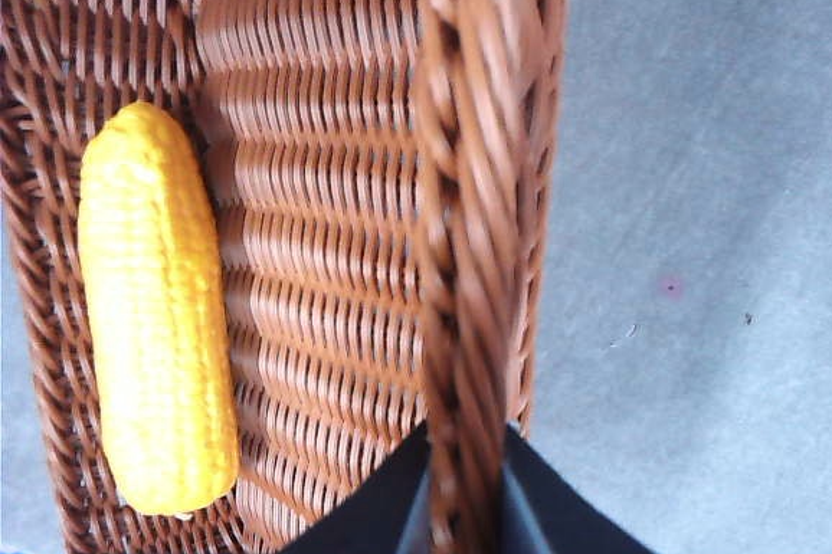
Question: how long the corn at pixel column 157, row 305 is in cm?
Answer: 14.0

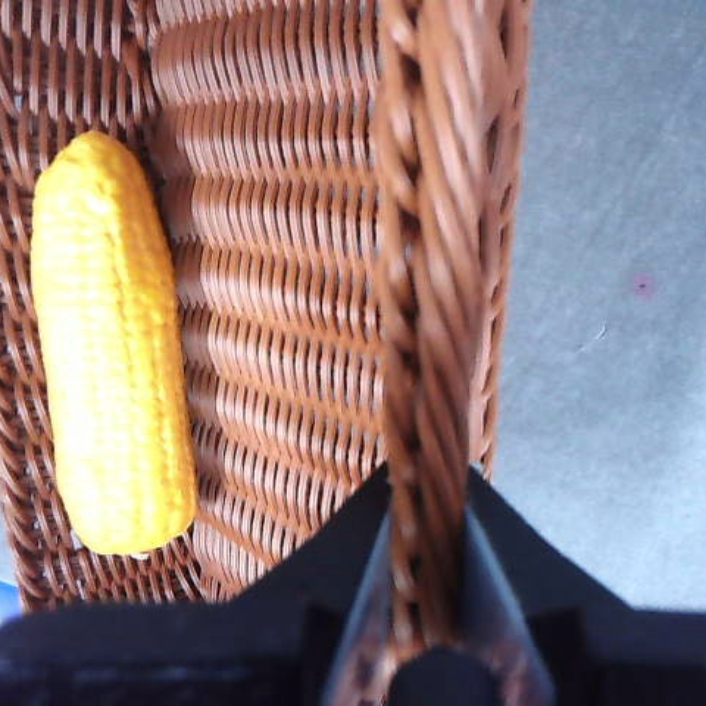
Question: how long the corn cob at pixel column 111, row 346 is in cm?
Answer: 14.1

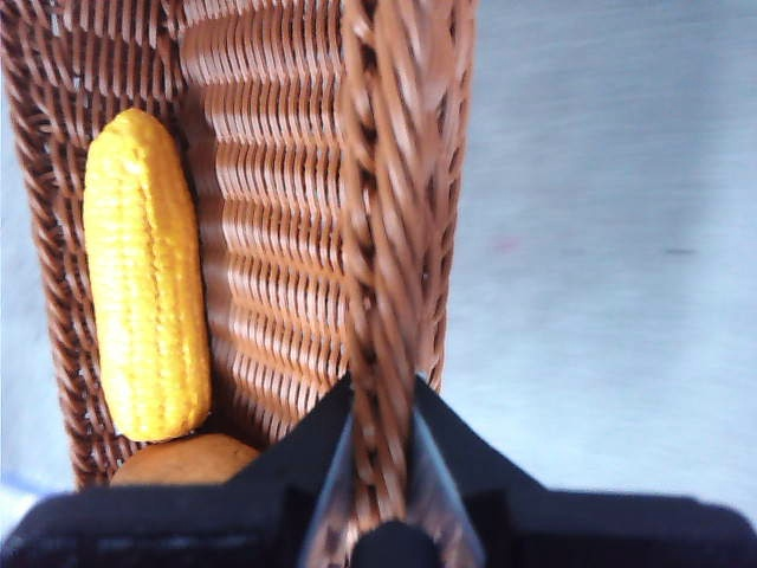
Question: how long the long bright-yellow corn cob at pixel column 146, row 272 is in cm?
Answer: 13.4

